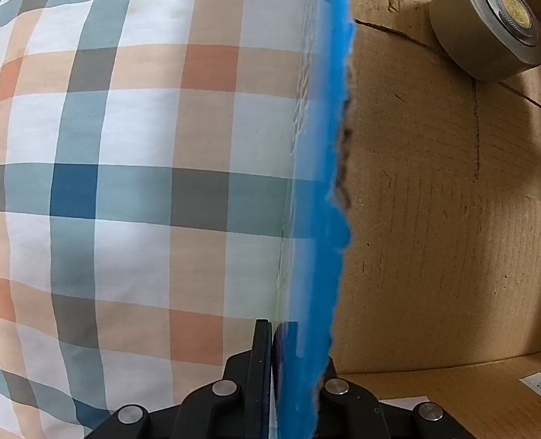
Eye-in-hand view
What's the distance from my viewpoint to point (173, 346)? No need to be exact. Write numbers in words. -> Sixteen centimetres.
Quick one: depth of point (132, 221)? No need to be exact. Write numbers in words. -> Fifteen centimetres.
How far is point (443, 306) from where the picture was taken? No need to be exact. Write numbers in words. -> Sixteen centimetres.
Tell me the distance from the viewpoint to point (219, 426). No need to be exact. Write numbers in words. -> Six centimetres.
